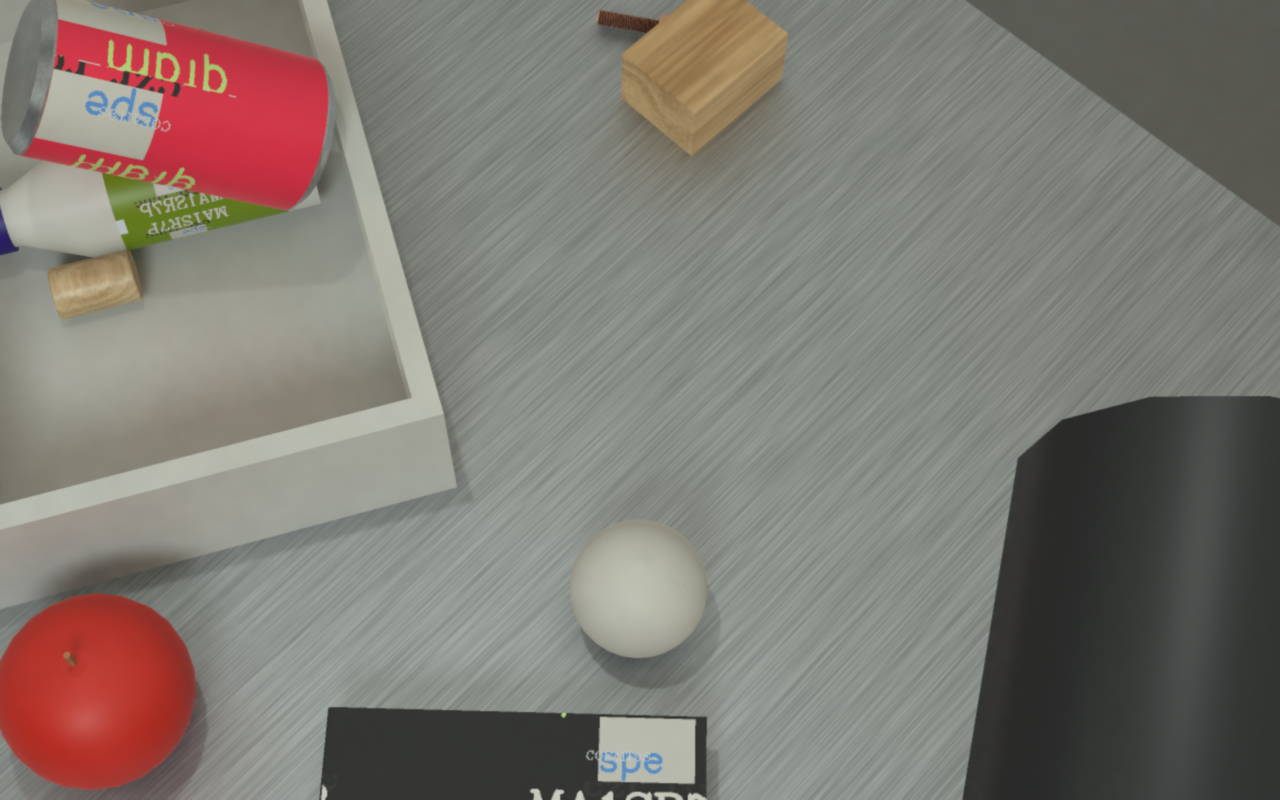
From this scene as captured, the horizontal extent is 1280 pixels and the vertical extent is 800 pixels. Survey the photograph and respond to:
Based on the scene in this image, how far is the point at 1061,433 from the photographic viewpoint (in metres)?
0.339

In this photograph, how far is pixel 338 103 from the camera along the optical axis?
2.697 ft

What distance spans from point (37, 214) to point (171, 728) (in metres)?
0.246

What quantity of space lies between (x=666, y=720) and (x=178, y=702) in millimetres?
191

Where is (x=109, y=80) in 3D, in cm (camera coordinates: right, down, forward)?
(-20.7, -12.5, 73.4)

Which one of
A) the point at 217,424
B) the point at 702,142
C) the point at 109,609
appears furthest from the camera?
the point at 702,142

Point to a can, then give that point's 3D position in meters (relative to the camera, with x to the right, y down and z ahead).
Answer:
(166, 104), at (-0.188, -0.117, 0.747)

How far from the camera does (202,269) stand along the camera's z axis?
2.845ft

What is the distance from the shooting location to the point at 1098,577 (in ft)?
1.036

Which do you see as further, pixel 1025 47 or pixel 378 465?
pixel 1025 47

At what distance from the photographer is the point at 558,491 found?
82.5 cm

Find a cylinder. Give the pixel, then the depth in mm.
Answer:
(94,284), 838 mm

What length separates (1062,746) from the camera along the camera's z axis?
12.02 inches

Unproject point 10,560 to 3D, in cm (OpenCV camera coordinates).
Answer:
(-25.4, 6.5, 75.9)

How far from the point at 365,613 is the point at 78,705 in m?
0.133

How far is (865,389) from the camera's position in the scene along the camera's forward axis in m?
0.849

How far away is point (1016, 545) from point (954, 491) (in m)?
0.490

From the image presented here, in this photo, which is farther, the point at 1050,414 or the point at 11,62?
the point at 1050,414

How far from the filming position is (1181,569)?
1.009 ft
